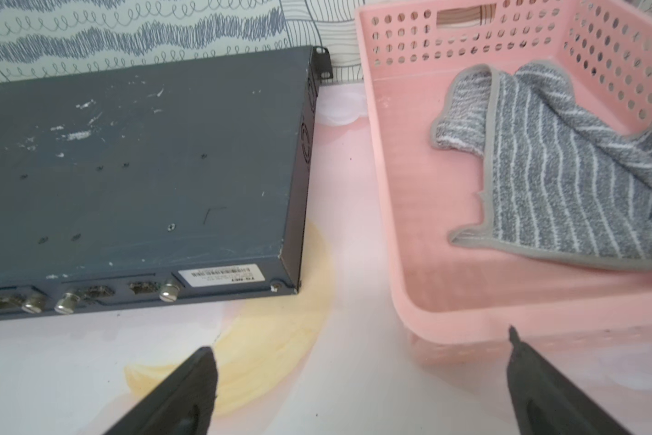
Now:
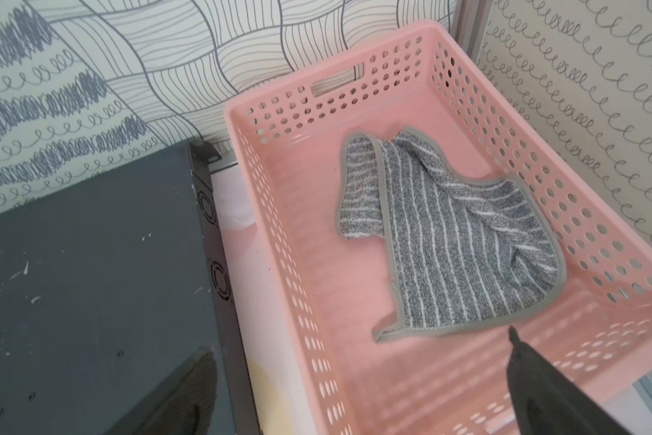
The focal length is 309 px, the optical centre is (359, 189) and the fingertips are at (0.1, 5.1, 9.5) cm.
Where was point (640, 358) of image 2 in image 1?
out of view
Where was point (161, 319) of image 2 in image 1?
[247, 143]
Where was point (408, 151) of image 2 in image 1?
[529, 85]
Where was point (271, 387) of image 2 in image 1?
[323, 250]
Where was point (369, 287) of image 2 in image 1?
[454, 196]
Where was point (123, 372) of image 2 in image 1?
[202, 169]
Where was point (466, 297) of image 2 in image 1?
[580, 230]
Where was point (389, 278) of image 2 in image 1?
[480, 192]
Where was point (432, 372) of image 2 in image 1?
[517, 293]
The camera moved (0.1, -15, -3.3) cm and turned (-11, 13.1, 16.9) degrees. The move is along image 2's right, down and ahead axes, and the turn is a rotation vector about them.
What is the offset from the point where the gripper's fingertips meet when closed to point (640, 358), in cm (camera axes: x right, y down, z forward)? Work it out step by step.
Match in image 1: out of view, so can't triangulate
Depth: about 18.9 cm
Right of the camera: about 17.3 cm
Down from the camera: about 9.7 cm
Offset = (right, down, depth) - fingertips = (17.3, 9.7, 18.9) - (0.1, 5.1, 9.5) = (17.2, 4.6, 9.4) cm
Would the fingertips close on that exact spot? no
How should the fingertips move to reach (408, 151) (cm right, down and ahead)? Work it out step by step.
Match in image 1: (529, 85)
Lens distortion: small
Without the rotation = (529, 85) rotated by (11, -13.1, -16.9) degrees = (413, -11)
Shift in y = -11 - 151 = -162 px
Pixels from centre = -11 - 189 = -200 px
Depth = (focal length * move down - pixels from centre * move ahead) / shift = (309 * (-15) - (-200) * (-3.3)) / (-162) = (-4635 - 660) / (-162) = -5295 / (-162) = 32.7 cm
Right of the camera: about 5.3 cm
Down from the camera: about -3.7 cm
Offset = (right, down, depth) - fingertips = (5.3, -3.7, 32.7) - (0.1, 5.1, 9.5) = (5.2, -8.8, 23.2) cm
Would the fingertips close on that exact spot? no
